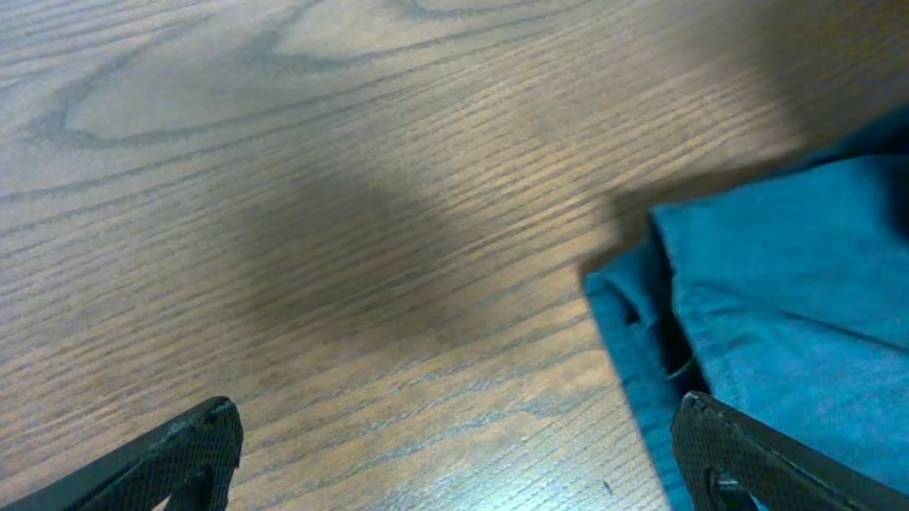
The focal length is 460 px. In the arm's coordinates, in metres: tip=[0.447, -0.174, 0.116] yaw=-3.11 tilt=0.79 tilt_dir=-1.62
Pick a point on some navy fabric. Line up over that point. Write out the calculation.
Navy fabric: pixel (753, 305)
Spot straight below the gripper: (435, 417)
Offset right in the image ≈ 0.155 m
Offset up in the image ≈ 0.052 m
Image right, in the arm's axes = (cos(yaw), sin(yaw)) = (cos(-3.11), sin(-3.11)) = (-1.000, -0.032)
Image up, in the arm's axes = (-sin(yaw), cos(yaw)) = (0.032, -1.000)
Move = offset right × image right + offset up × image up = 0.155 × (-1.000, -0.032) + 0.052 × (0.032, -1.000) = (-0.153, -0.057) m
New position = tip + move = (0.447, -0.174) + (-0.153, -0.057) = (0.294, -0.231) m
Length of the move = √((-0.153)² + (-0.057)²) = 0.163 m
Lined up before moving (within 0.02 m)? 0.163 ≥ 0.02, so no
